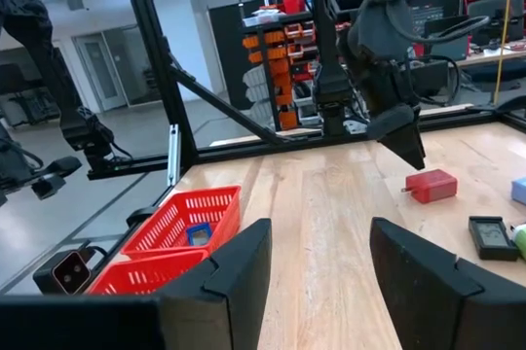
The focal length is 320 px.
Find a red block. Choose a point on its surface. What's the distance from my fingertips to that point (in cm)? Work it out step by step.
Where the fingertips would meet: at (320, 230), depth ≈ 10.9 cm
Red block: at (432, 185), depth ≈ 44.6 cm
Ahead = object depth − fingertip depth = 44.6 − 10.9 = 33.7 cm
Right of the fingertips ≈ 19.1 cm
Down from the fingertips ≈ -0.7 cm
Straight-line distance = √(ahead² + right² + down²) = √(33.7² + 19.1² + (-0.7)²) = 38.7 cm
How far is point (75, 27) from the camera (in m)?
4.63
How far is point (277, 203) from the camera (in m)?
0.53
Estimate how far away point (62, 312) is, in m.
0.04
